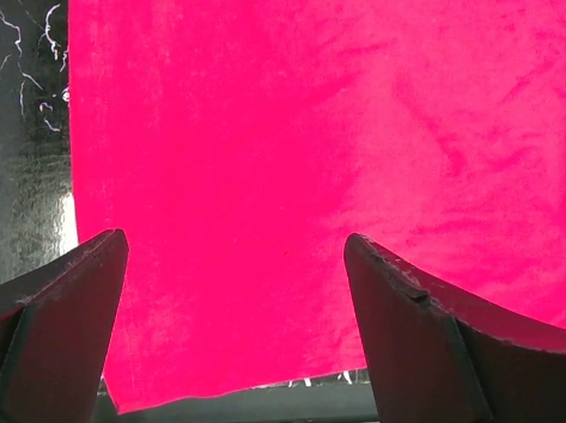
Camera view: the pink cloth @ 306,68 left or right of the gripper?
That's right.

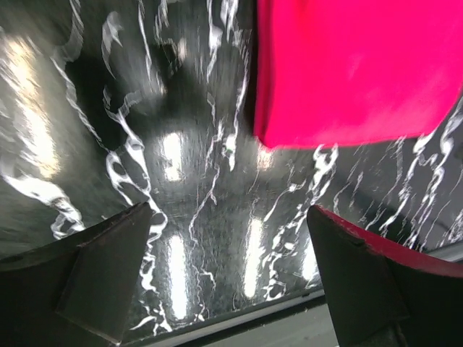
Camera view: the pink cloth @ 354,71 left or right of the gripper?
That's right.

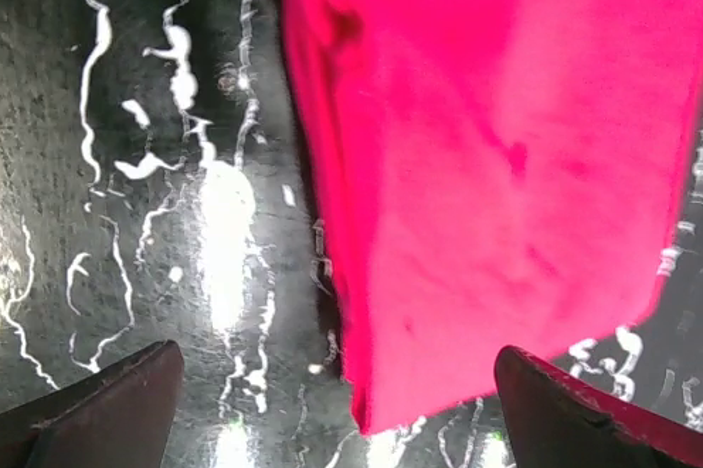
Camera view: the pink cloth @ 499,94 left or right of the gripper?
That's right.

